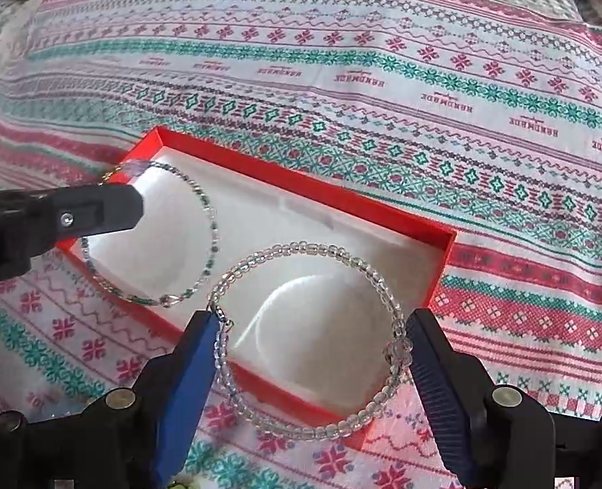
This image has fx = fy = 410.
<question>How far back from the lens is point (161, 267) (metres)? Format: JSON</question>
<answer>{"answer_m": 0.193}</answer>
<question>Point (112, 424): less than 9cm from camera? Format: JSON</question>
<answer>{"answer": true}</answer>
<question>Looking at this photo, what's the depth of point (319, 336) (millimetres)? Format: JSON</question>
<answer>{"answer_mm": 169}</answer>
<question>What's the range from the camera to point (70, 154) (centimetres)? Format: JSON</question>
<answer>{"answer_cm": 28.8}</answer>
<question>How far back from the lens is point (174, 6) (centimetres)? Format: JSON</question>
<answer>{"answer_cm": 39.1}</answer>
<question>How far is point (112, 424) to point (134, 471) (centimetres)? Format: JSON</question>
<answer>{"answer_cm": 1.1}</answer>
